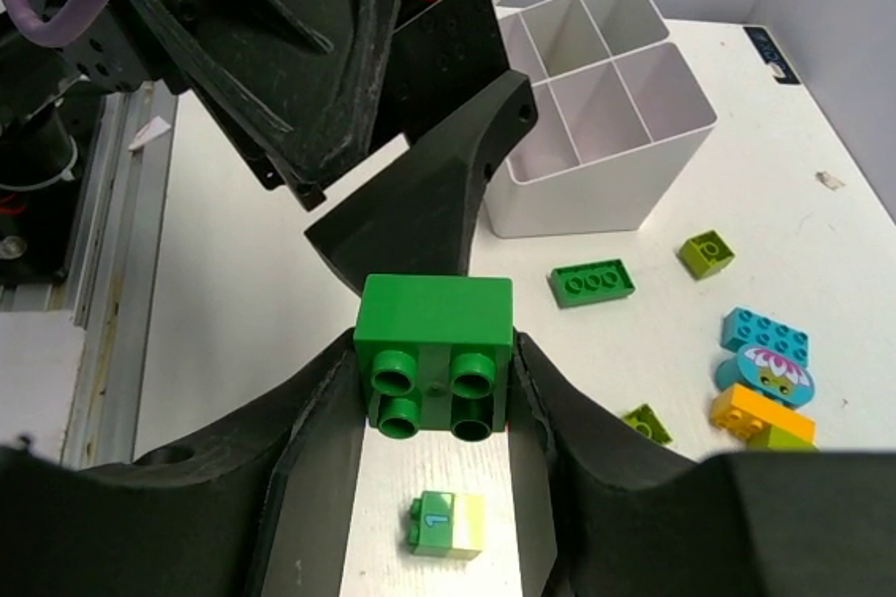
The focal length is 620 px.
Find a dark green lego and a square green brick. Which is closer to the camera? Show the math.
Dark green lego: at (434, 334), depth ≈ 12.0 cm
Square green brick: at (705, 252), depth ≈ 53.7 cm
Depths: 12.0 < 53.7
Answer: dark green lego
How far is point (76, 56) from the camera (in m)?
0.278
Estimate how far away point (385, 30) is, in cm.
14.2
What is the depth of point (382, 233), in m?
0.192
